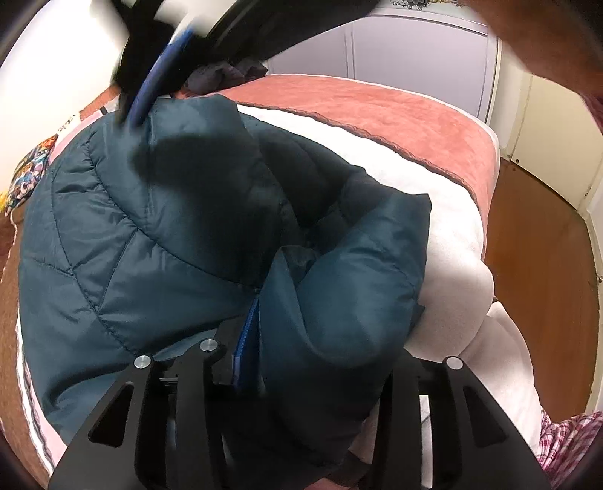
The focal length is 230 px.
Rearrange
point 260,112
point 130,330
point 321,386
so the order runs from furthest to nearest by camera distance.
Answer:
point 260,112
point 130,330
point 321,386

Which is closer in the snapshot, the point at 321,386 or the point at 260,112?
the point at 321,386

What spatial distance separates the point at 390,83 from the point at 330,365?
1507 mm

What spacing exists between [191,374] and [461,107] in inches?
56.10

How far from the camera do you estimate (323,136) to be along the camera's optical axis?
1.114 feet

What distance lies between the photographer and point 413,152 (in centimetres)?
31.6

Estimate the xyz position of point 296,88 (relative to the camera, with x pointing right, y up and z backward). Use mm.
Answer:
(-1, 454, -552)

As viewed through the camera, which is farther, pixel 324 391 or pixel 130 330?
pixel 130 330

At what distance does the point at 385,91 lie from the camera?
0.502 meters

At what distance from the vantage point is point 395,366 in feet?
0.211

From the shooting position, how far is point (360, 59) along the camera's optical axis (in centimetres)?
103.6

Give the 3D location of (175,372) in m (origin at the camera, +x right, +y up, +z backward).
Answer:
(-0.039, -0.040, -0.059)

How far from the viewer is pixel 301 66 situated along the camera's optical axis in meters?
1.355

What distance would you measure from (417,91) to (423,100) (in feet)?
2.535

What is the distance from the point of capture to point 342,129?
36.6 cm

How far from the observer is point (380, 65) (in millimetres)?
987

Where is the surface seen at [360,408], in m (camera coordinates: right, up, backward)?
(0.022, -0.055, -0.064)

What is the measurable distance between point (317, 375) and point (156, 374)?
0.051 m

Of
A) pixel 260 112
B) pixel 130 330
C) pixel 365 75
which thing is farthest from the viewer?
pixel 365 75

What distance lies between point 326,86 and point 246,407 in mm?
705

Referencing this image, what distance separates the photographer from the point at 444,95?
0.856 meters

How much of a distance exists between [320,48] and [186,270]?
1721 mm

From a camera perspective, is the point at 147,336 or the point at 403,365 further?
the point at 147,336
